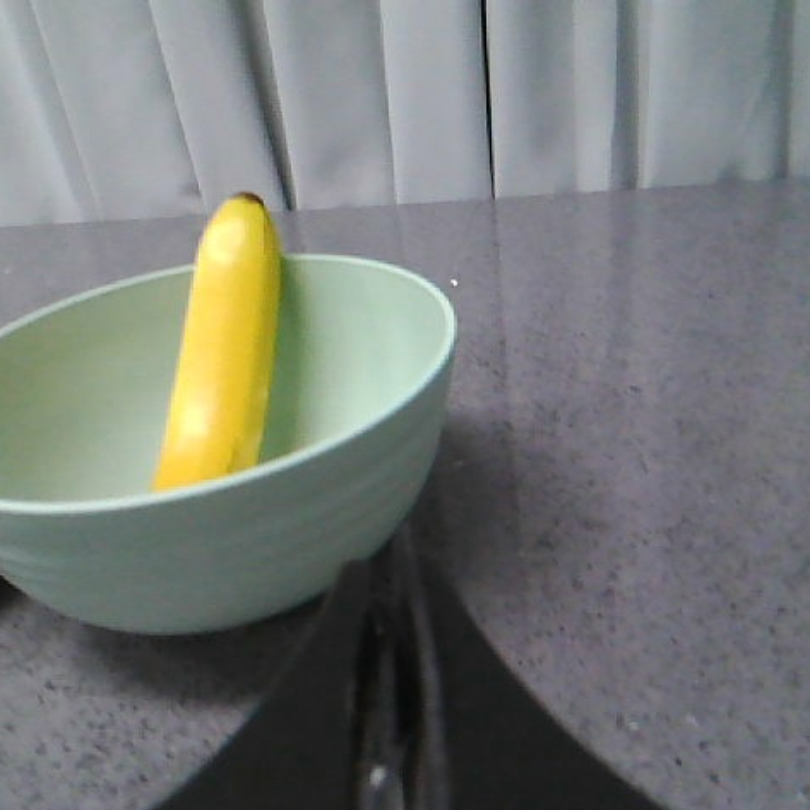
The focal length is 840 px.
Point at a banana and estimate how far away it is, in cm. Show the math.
Position in the image: (223, 369)
Endpoints: (182, 338), (274, 356)
Apparent span = √((274 − 182)² + (356 − 338)²) = 94 px
Physical span ≈ 4.0 cm
Depth = focal length × physical span / apparent span = 840 × 4.0 / 94 = 35.7 cm
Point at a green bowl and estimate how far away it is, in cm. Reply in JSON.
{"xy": [262, 531], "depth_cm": 24.5}
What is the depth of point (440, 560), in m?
0.34
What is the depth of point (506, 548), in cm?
34.0
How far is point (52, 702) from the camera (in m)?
0.30
